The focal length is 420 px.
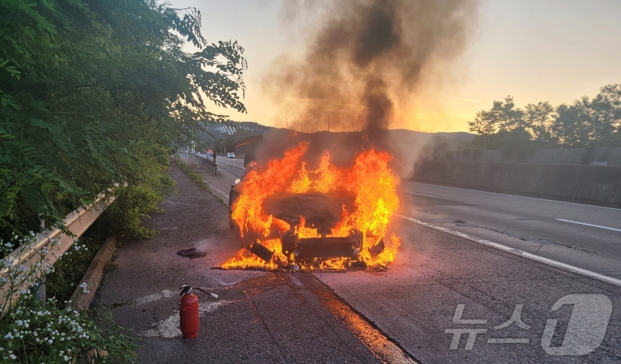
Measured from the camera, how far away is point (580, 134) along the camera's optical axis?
134ft

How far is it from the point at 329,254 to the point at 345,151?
2.86 metres

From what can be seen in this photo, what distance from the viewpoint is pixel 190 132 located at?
15.6 feet

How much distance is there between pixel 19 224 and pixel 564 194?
59.3 ft

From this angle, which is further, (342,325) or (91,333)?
(342,325)

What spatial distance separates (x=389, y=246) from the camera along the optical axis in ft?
23.1

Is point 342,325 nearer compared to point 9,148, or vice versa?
point 9,148

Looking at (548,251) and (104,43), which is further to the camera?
(548,251)

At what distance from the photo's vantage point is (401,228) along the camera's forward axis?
9.50m

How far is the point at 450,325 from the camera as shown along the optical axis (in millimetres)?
4133

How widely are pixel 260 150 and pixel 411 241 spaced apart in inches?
133

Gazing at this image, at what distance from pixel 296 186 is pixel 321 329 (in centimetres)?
384

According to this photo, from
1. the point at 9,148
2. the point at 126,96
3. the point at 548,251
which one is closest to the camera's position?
the point at 9,148

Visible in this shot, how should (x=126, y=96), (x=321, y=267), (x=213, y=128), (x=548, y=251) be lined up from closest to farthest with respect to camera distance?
1. (x=126, y=96)
2. (x=213, y=128)
3. (x=321, y=267)
4. (x=548, y=251)

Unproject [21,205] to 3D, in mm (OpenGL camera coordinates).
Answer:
(-2625, -211, -3840)

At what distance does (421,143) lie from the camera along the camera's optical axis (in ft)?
66.2

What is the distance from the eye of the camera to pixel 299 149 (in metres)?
7.77

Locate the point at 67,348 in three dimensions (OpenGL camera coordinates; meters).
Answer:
(-1.65, -1.13, -2.87)

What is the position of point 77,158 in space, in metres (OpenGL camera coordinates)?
(-1.80, 0.18, -3.27)

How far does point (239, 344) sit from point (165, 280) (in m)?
2.34

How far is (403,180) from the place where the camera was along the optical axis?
27281mm

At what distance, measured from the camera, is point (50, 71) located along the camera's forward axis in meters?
3.57

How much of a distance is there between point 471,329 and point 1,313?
3.85m
